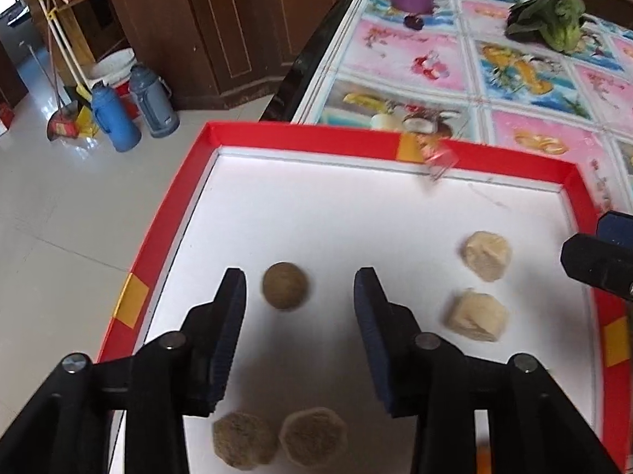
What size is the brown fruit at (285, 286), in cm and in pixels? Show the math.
True size ≈ 2.2 cm
Edges: (285, 262), (285, 309)
Apparent size = 309 − 262 = 47 px
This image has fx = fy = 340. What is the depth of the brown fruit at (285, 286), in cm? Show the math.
Depth = focal length × true size ÷ apparent size = 340 × 2.2 ÷ 47 = 15.9 cm
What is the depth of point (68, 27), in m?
1.342
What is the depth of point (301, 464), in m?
0.094
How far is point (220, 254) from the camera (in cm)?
18.4
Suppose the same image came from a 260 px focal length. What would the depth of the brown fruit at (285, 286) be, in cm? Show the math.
Depth = focal length × true size ÷ apparent size = 260 × 2.2 ÷ 47 = 12.2 cm
